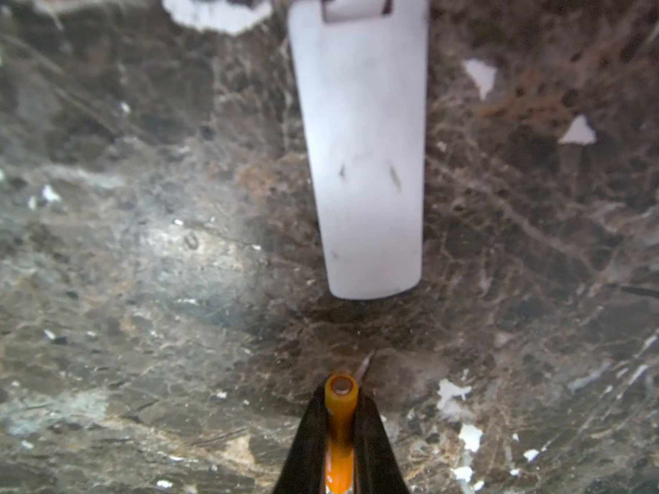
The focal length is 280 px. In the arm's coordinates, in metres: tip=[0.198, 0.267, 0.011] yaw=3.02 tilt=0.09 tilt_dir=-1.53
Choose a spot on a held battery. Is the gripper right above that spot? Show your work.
Held battery: pixel (341, 387)
Spot straight below the gripper: (334, 414)
Offset right in the image ≈ 0.003 m
Offset up in the image ≈ 0.012 m
Image right, in the arm's axes = (cos(yaw), sin(yaw)) = (cos(3.02), sin(3.02)) = (-0.993, 0.121)
Image up, in the arm's axes = (-sin(yaw), cos(yaw)) = (-0.121, -0.993)
Move = offset right · image right + offset up · image up = 0.003 · (-0.993, 0.121) + 0.012 · (-0.121, -0.993) = (-0.004, -0.012) m
Goal = tip + move = (0.198, 0.267) + (-0.004, -0.012) = (0.194, 0.255) m
Length of the move = √((-0.004)² + (-0.012)²) = 0.013 m
Lined up (within 0.02 m)? 0.013 < 0.02, so yes
